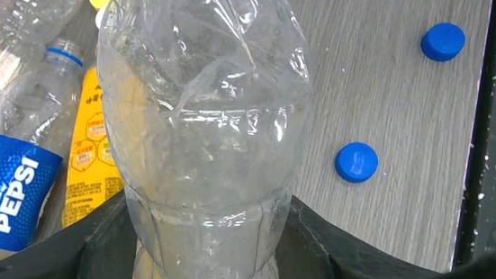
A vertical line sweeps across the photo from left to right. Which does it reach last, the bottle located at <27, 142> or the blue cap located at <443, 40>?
The blue cap.
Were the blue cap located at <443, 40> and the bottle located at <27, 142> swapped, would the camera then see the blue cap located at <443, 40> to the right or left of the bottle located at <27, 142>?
Left.
